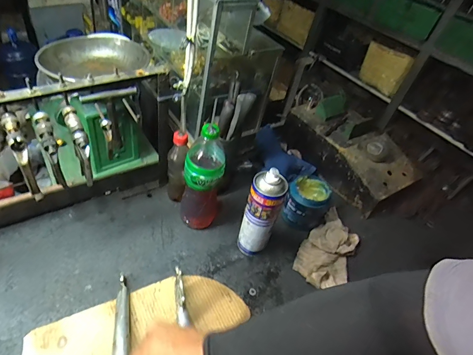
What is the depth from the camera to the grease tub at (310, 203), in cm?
76.4
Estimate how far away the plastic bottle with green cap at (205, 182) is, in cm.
66.5
